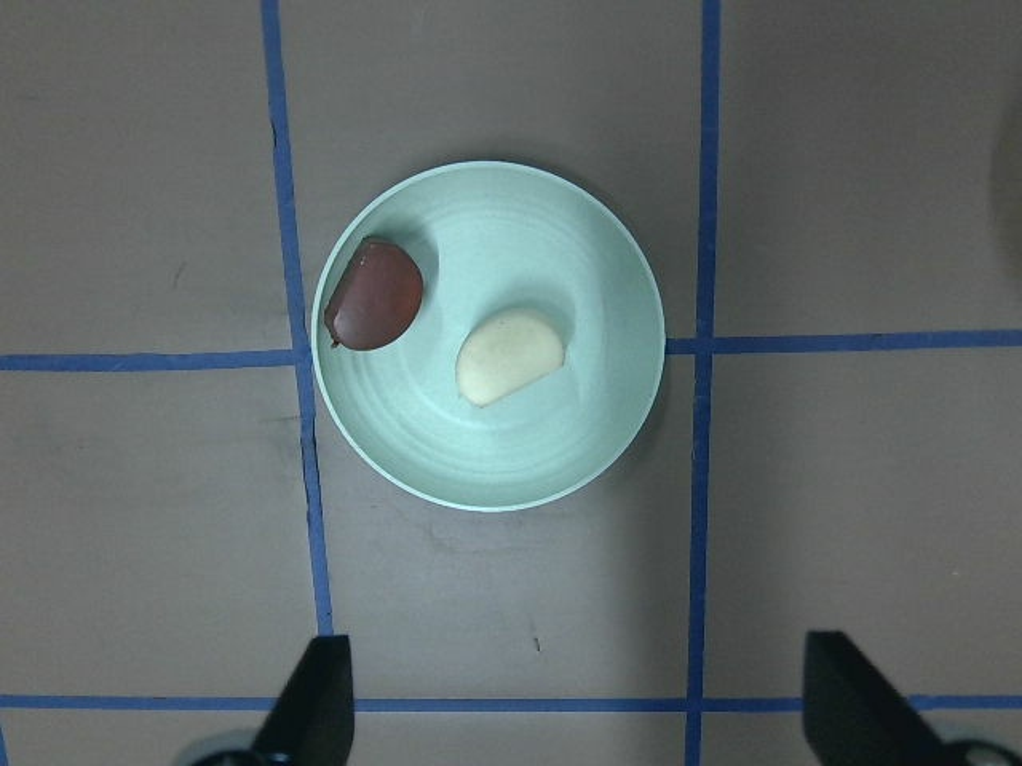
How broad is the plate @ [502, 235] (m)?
About 0.197 metres.
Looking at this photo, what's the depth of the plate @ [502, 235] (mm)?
About 424 millimetres.
